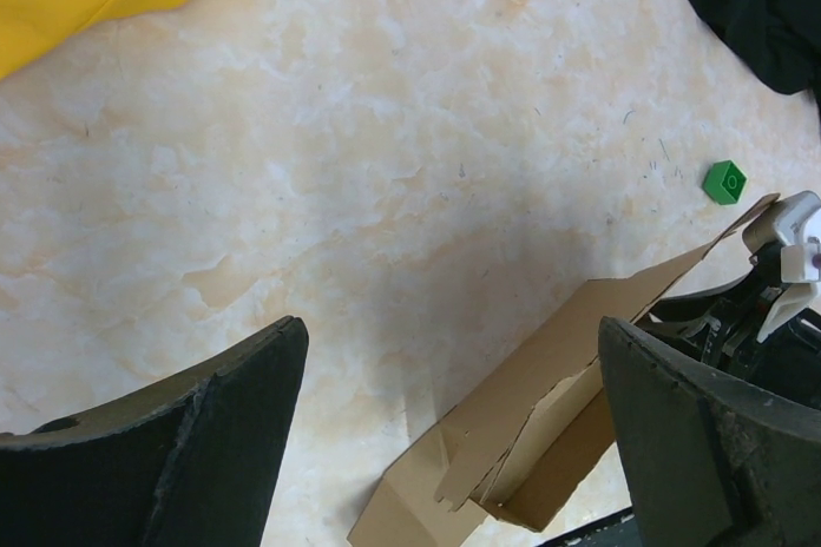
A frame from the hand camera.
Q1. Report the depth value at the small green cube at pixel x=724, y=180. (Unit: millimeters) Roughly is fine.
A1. 503 millimetres

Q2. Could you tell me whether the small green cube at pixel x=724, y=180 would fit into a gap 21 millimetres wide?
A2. No

